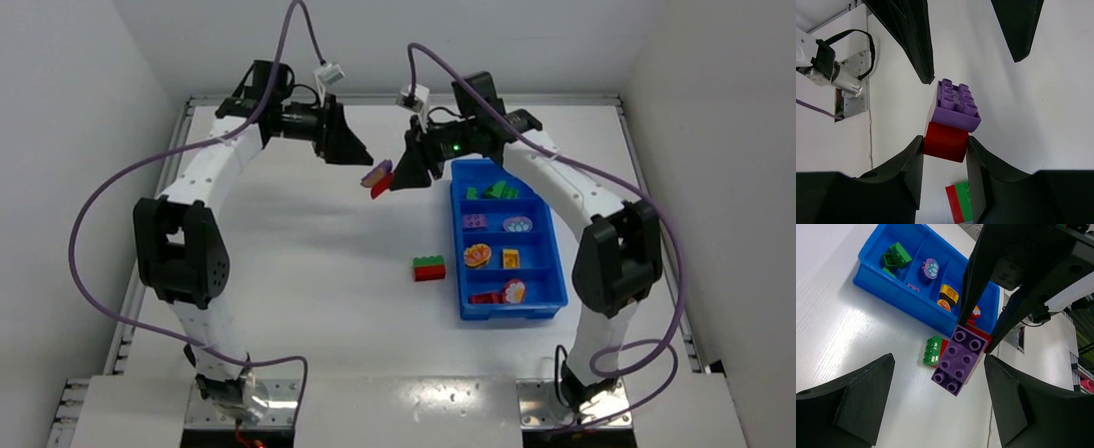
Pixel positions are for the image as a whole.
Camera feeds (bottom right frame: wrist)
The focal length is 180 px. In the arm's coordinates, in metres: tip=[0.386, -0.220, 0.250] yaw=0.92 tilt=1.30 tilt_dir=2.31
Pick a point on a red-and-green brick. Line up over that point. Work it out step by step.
Red-and-green brick: at (933, 351)
Where the gripper would land: (872, 387)
Error right in the image: about 0.115 m
Error up in the image: about 0.081 m
Image right, in the arm's axes = (cos(yaw), sin(yaw)) = (cos(0.92), sin(0.92)) = (0.606, 0.796)
Image up, in the arm's axes = (-sin(yaw), cos(yaw)) = (-0.796, 0.606)
Move = error right * image right + error up * image up = 0.115 * (0.606, 0.796) + 0.081 * (-0.796, 0.606) = (0.005, 0.141) m
New position = tip + move = (0.386, -0.220) + (0.005, 0.141) = (0.391, -0.079) m
Length of the move = sqrt(0.005^2 + 0.141^2) = 0.141 m
Lined up already (within 0.02 m)? 0.141 >= 0.02, so no
